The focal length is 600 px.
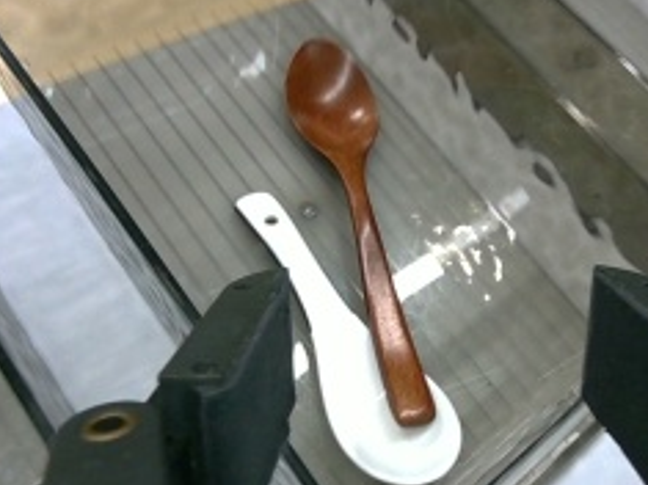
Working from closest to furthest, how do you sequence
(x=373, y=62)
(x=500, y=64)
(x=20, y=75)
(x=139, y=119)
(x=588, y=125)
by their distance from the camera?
(x=20, y=75)
(x=588, y=125)
(x=500, y=64)
(x=139, y=119)
(x=373, y=62)

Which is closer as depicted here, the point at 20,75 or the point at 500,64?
the point at 20,75

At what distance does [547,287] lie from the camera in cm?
25.9

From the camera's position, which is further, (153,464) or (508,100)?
(508,100)

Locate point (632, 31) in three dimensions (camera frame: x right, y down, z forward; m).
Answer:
(0.190, -0.130, 0.354)

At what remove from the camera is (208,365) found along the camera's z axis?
0.238 ft

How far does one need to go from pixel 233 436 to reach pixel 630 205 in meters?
0.189

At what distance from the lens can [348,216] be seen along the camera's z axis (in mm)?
264

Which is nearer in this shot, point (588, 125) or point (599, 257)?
point (588, 125)

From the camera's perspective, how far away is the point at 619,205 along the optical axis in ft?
0.698

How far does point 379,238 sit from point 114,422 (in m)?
0.179

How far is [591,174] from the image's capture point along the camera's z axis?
21.8 centimetres

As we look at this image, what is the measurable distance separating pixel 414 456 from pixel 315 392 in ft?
0.155

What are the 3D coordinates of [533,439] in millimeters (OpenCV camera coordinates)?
(83, 78, 225)

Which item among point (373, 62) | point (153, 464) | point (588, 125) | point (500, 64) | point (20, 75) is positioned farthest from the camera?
point (373, 62)

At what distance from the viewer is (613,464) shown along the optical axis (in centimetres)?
22.7

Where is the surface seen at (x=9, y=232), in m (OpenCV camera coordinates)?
(-0.119, -0.003, 0.245)

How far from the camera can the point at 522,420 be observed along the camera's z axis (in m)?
0.230

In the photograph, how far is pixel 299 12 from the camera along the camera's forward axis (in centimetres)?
31.9

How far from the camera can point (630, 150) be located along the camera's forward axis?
24.4cm

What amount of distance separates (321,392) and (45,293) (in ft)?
0.357

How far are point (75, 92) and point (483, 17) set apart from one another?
0.177 meters

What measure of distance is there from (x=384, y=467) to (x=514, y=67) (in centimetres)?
15.7
